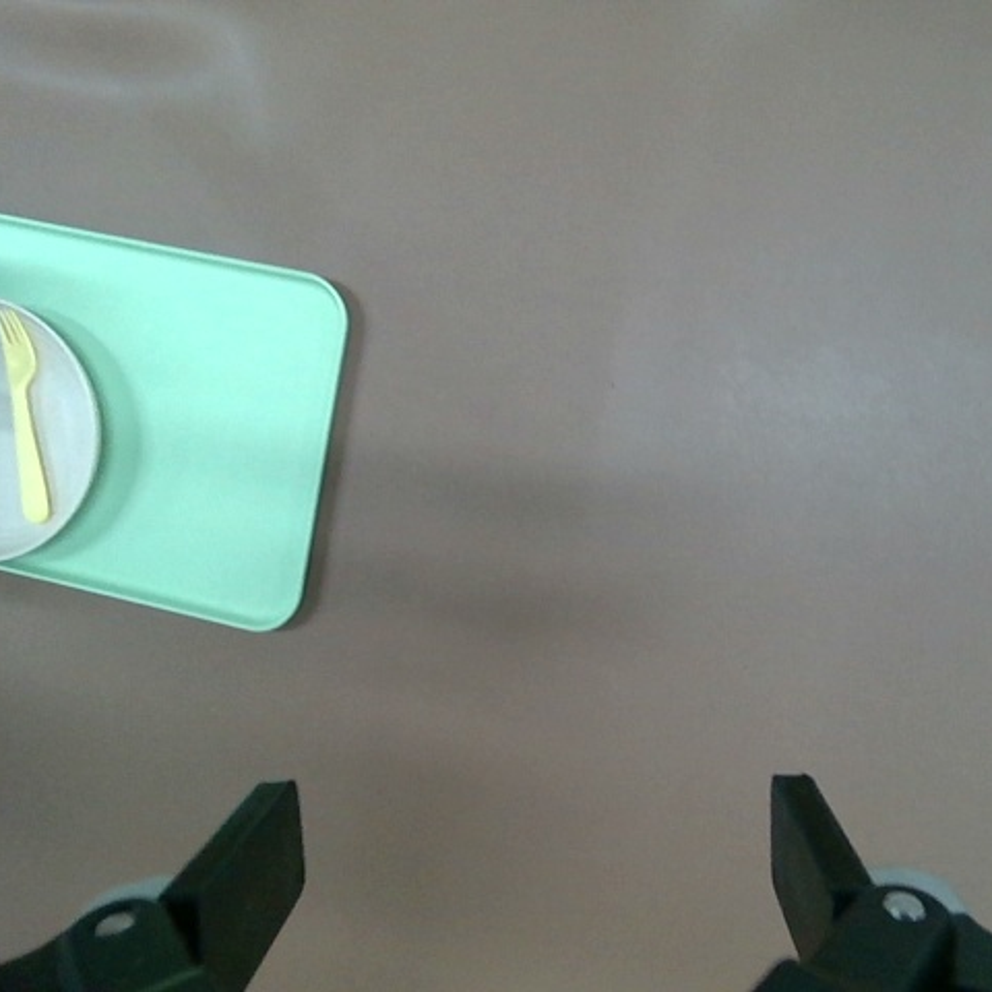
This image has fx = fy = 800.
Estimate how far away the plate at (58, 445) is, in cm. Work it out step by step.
Actual span ≈ 18.9 cm
Edges: (12, 304), (12, 559)
Apparent span = 559 - 304 = 255 px
Distance = focal length · actual span / apparent span = 800 · 18.9 / 255 = 59.3 cm
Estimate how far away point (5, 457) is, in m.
0.60
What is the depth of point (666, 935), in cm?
58.8
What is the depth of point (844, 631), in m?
0.56
